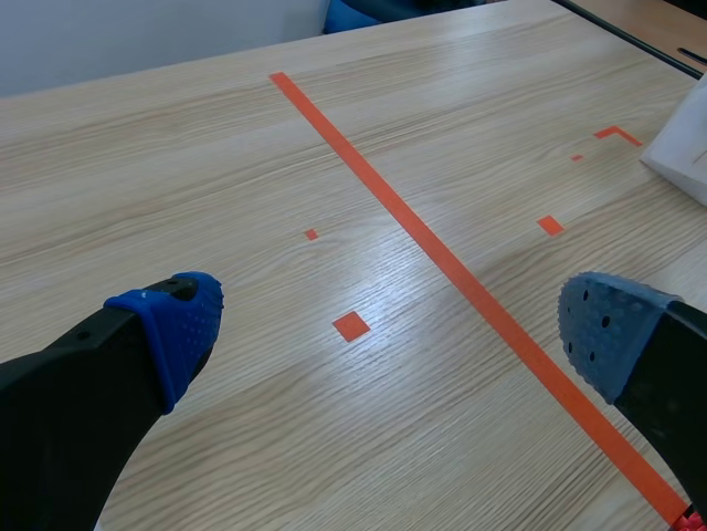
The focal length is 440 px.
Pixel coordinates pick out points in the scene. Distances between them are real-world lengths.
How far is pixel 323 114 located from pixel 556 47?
33.4 cm

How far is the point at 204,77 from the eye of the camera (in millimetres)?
433

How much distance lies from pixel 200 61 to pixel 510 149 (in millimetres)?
329

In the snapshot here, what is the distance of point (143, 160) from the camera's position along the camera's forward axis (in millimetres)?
361

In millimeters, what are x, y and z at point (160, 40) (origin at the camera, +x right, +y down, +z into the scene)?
(-463, -549, 1013)

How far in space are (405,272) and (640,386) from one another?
0.805 ft

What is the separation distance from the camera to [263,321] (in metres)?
0.29

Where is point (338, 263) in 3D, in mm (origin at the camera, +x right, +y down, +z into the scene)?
(-14, -7, 325)

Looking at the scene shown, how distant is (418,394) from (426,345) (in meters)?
0.04

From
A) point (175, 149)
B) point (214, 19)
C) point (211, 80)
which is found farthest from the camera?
point (214, 19)

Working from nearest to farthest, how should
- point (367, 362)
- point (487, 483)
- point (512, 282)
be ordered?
point (487, 483), point (367, 362), point (512, 282)

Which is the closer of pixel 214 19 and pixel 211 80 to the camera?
pixel 211 80

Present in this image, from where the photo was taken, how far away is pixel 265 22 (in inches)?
47.16

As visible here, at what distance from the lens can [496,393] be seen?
282 mm

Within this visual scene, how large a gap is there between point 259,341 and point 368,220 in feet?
0.43

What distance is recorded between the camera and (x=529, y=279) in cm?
33.6

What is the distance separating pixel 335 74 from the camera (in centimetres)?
45.8

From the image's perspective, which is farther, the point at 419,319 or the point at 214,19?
the point at 214,19

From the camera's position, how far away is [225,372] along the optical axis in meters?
0.27

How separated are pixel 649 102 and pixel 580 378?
1.258 feet

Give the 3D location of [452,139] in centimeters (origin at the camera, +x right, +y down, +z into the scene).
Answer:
(9.2, -12.9, 41.9)

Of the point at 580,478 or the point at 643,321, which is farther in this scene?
the point at 580,478

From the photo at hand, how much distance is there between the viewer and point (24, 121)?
1.224 feet
